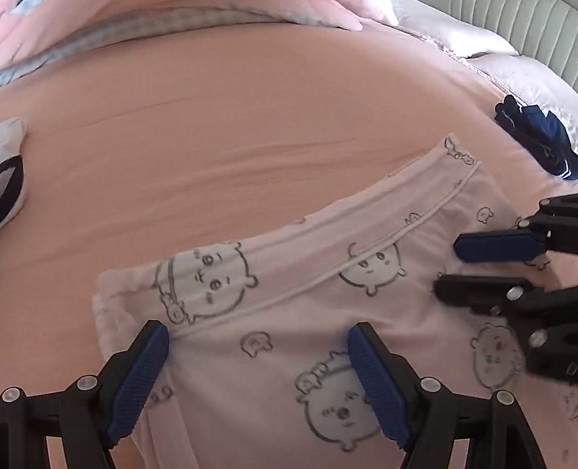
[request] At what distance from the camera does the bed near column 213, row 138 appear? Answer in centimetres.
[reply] That's 22.8 centimetres.
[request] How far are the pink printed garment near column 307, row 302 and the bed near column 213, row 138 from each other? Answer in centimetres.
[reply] Roughly 15.6 centimetres.
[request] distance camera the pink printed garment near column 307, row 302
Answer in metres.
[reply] Estimated at 0.159 metres.
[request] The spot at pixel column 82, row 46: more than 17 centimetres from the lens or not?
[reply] Yes
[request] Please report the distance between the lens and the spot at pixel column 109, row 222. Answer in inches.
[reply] 6.5 inches or so.
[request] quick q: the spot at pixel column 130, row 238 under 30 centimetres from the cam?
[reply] Yes
